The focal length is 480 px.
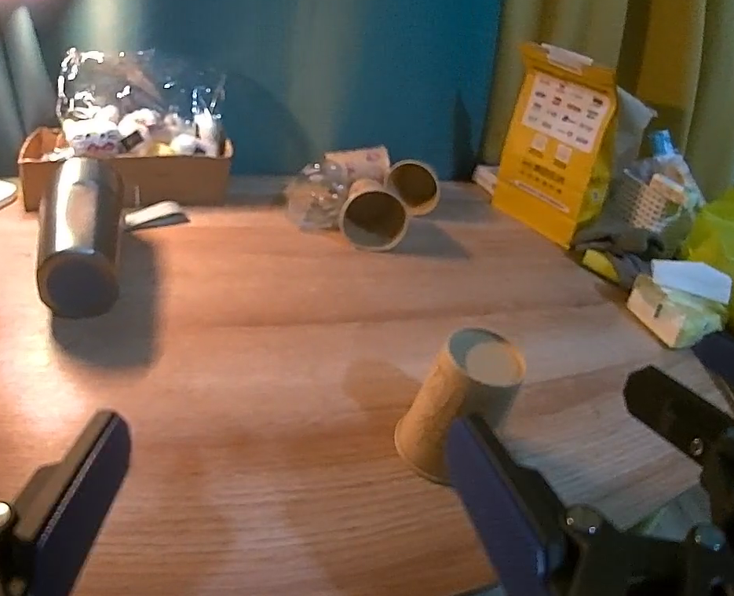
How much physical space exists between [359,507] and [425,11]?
64.2 cm

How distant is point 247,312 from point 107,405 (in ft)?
0.49

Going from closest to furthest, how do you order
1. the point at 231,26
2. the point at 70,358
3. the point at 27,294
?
the point at 70,358
the point at 27,294
the point at 231,26

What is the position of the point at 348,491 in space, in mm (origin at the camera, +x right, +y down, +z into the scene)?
(-8, 115, 273)

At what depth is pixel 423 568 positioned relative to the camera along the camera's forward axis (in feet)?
0.78

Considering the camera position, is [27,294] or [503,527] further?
[27,294]

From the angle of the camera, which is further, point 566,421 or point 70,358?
point 566,421

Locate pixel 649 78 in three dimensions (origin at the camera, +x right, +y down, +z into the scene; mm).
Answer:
(541, -393, 712)

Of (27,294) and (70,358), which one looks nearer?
(70,358)

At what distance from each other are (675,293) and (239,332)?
0.47 metres

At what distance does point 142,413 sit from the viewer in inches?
11.06

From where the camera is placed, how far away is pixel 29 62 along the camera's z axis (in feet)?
1.39

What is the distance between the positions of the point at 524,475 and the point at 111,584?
211 millimetres

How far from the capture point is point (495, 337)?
0.30 metres

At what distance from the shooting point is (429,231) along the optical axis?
1.960 ft

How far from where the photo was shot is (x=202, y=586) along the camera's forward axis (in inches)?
7.91

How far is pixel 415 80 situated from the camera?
26.30 inches

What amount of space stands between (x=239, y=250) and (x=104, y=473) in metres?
0.40

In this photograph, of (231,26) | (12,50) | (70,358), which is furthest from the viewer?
(231,26)

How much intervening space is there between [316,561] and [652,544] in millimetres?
199

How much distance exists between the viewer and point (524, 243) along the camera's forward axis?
0.63 m

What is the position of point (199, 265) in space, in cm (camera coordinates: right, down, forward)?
(-15.8, -3.2, 43.9)

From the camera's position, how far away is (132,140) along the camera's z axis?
0.47m
